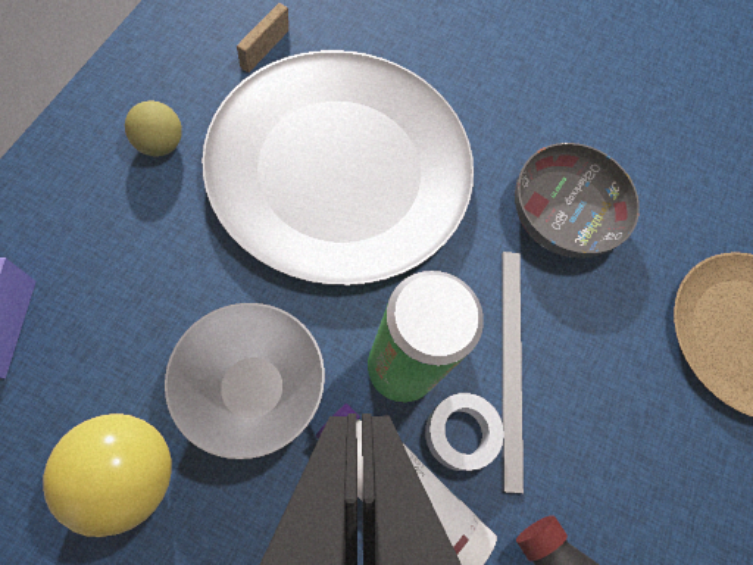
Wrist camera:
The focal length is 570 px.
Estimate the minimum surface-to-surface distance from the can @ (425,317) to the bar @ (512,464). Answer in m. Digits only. 0.05
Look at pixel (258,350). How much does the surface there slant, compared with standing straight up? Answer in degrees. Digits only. 44
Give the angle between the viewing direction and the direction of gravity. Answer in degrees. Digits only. 21
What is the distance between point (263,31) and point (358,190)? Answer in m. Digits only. 0.16
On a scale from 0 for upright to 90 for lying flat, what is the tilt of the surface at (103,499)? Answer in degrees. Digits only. 60
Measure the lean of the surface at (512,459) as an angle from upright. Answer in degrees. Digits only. 88
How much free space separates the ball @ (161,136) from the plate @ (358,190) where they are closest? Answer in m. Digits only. 0.02
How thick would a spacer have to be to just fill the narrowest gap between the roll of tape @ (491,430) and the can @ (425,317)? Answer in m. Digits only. 0.01
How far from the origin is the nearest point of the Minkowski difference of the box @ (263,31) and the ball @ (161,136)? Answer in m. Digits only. 0.08
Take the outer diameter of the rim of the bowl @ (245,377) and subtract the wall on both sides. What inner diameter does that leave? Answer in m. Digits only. 0.10
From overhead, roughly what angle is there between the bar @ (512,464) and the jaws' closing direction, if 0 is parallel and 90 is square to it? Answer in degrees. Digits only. 85
